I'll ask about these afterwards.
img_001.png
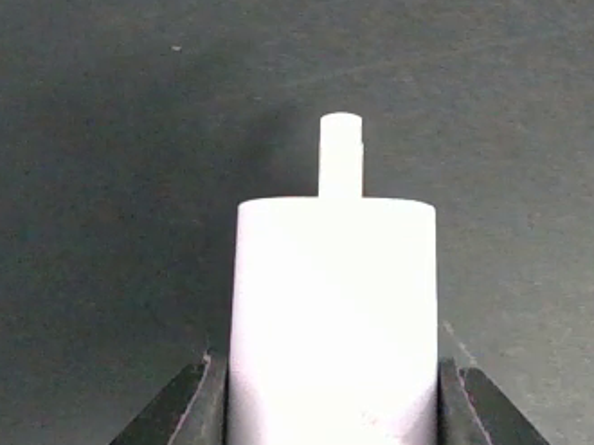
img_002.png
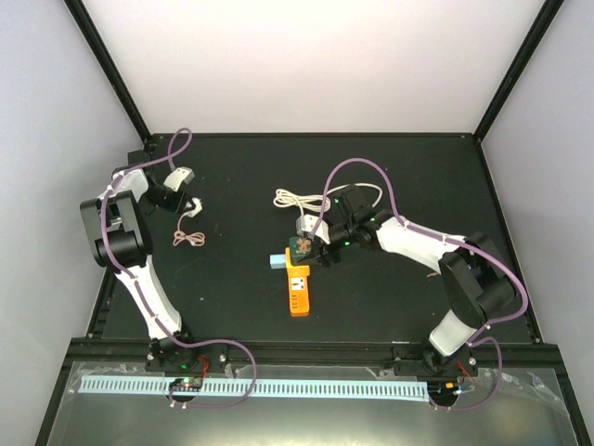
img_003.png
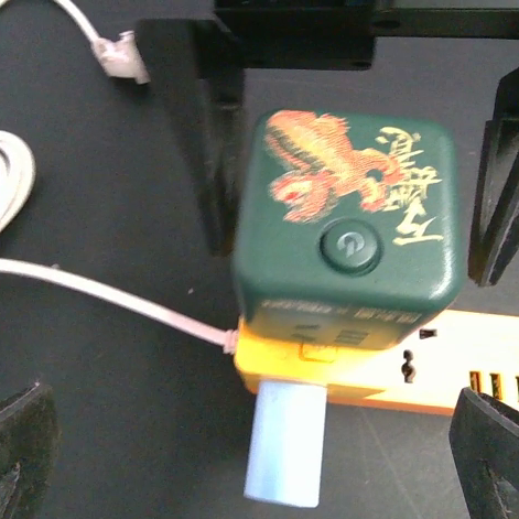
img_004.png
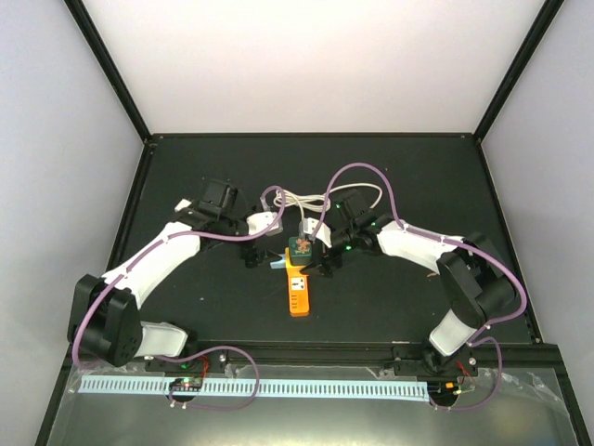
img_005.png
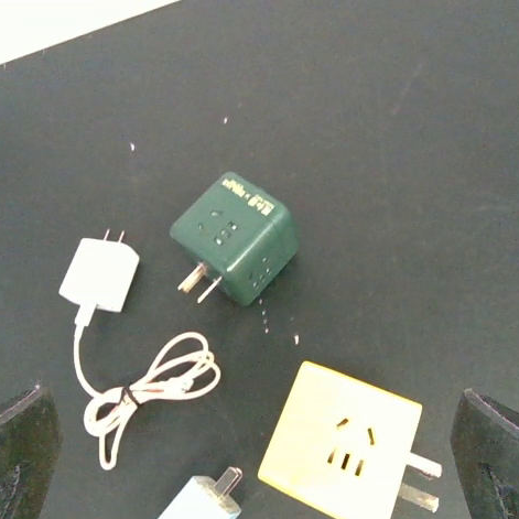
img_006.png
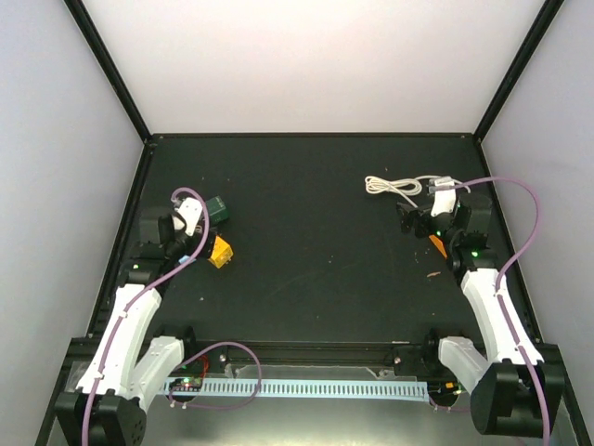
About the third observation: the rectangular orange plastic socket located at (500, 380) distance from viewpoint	0.206 m
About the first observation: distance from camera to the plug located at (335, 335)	0.085 m
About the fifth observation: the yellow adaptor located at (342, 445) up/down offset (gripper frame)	Down 0.084 m
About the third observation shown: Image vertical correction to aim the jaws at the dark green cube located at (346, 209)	Up
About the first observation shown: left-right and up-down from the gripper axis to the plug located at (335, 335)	Right 0.000 m and up 0.016 m
